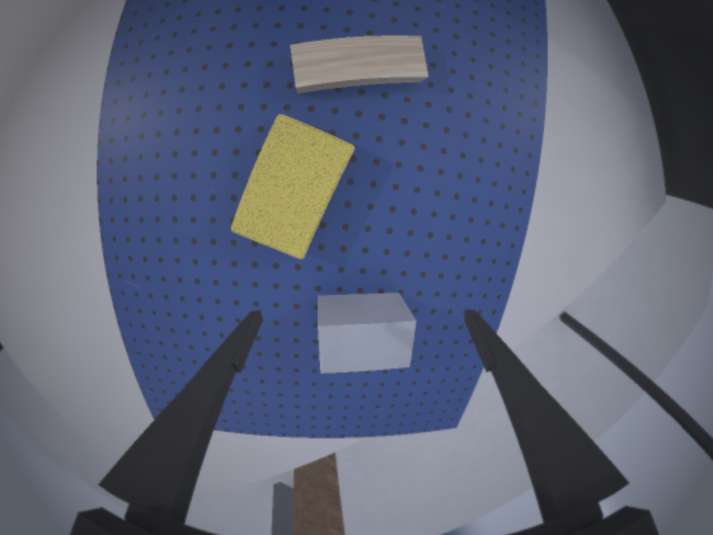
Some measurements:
distant one of the spot at x=207, y=417, the spot at x=214, y=98: The spot at x=214, y=98.
camera-nearest of the spot at x=434, y=165 and the sponge at x=291, y=186: The sponge at x=291, y=186.
depth to the block at x=364, y=332: 194 millimeters.
farther item, the spot at x=261, y=483 vs the spot at x=184, y=108: The spot at x=261, y=483.
closest to lens, the spot at x=580, y=102 or the spot at x=190, y=28: The spot at x=190, y=28.
d(the sponge at x=291, y=186, the block at x=364, y=332): 110 millimeters.
